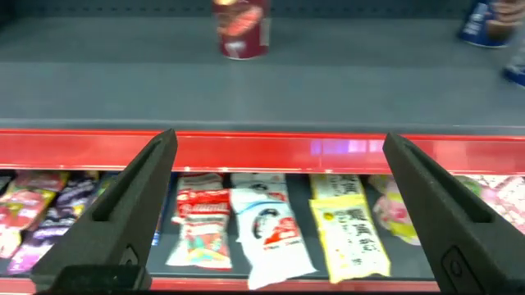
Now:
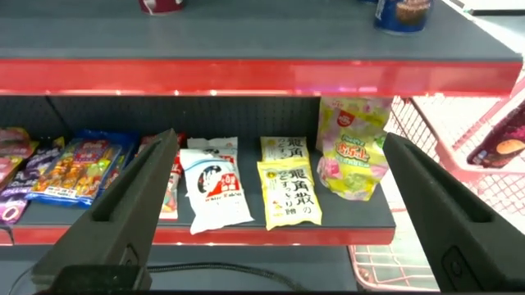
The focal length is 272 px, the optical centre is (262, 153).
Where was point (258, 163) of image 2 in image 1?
[311, 201]
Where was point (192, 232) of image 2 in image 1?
[251, 286]
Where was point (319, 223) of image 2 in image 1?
[388, 275]
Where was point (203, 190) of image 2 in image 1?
[258, 236]
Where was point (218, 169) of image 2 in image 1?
[275, 212]
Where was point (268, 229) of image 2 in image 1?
[333, 281]
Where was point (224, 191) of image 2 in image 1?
[284, 238]
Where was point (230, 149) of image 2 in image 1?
[278, 184]
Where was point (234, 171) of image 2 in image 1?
[290, 214]
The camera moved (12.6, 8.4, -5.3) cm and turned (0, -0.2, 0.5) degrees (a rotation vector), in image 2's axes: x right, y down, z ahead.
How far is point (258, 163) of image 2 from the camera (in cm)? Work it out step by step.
Match in image 1: (311, 201)
Lens distortion: small
Without the rotation = (311, 201) rotated by (0, 0.2, -0.5) degrees = (312, 201)
Shift in x = 312 − 258 = 54 px
Pixels from centre = 312 − 262 = 50 px
Depth = (focal length × move right − pixels from centre × move ahead) / shift = (272 × 12.6 − 50 × (-5.3)) / 54 = (3427.2 − (-265)) / 54 = 3692.2 / 54 = 68.4 cm
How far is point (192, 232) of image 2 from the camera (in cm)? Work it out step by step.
Match in image 1: (251, 286)
Lens distortion: small
Without the rotation = (251, 286) rotated by (0, 0.2, -0.5) degrees = (253, 286)
Shift in x = 253 − 192 = 61 px
Pixels from centre = 253 − 262 = -9 px
Depth = (focal length × move right − pixels from centre × move ahead) / shift = (272 × 12.6 − (-9) × (-5.3)) / 61 = (3427.2 − 47.7) / 61 = 3379.5 / 61 = 55.4 cm
